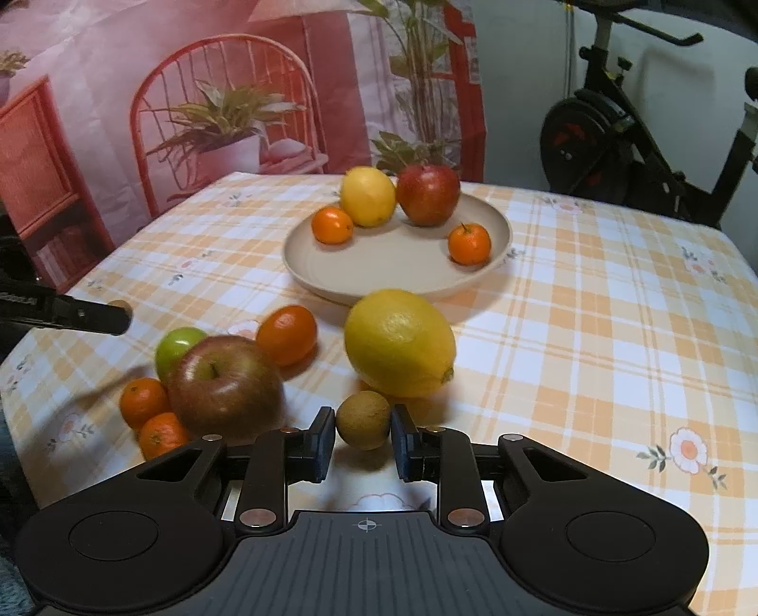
Question: the lemon near [398, 339], width
Answer: Something like 5.5 centimetres.

Question: Please tell me whether the lemon near [398, 339] or the apple near [427, 193] is farther from the camera.
Answer: The apple is further away.

Question: Tell me the distance between the camera and the round beige ceramic plate.
Answer: It's about 29.8 centimetres away.

